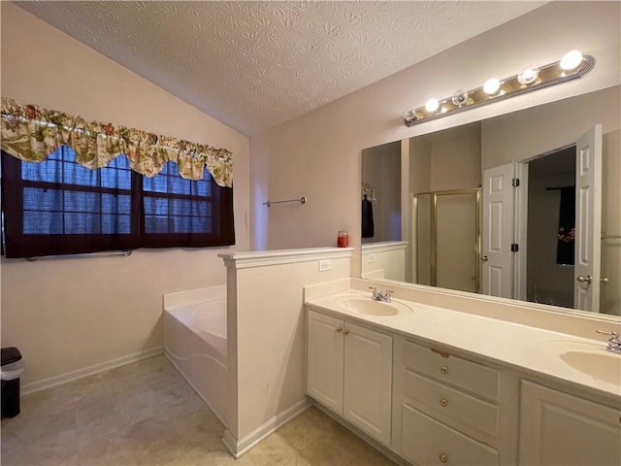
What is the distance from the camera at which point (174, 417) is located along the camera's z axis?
66.2 inches

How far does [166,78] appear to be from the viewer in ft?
7.47

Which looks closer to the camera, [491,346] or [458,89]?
[491,346]

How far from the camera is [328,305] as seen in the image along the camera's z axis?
64.7 inches

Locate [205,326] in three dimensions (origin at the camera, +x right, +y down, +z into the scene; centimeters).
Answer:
(-94, 84, 226)

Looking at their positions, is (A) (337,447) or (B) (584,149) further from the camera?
(A) (337,447)

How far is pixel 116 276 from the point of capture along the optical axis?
2.29 metres

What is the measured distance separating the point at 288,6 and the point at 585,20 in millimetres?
1439

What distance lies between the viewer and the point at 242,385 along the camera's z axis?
4.76 feet

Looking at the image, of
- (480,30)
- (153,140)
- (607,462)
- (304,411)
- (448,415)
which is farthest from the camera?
(153,140)

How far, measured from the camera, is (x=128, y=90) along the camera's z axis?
230 cm

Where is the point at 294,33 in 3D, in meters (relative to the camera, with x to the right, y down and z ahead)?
(-0.10, -1.25, 1.58)

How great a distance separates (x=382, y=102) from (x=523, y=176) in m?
1.04

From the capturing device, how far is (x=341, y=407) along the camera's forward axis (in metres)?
1.53

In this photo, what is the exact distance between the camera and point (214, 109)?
2.63 m

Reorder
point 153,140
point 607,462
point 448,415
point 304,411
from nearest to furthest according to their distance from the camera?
1. point 607,462
2. point 448,415
3. point 304,411
4. point 153,140

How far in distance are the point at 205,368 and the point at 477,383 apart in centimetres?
169

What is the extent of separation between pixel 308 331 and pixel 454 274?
1020mm

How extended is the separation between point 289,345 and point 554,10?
7.52 ft

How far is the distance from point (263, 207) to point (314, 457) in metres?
2.29

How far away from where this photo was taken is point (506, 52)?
1375 mm

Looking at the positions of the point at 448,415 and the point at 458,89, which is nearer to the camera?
the point at 448,415

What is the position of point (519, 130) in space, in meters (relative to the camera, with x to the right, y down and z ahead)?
(1.13, -0.55, 1.37)
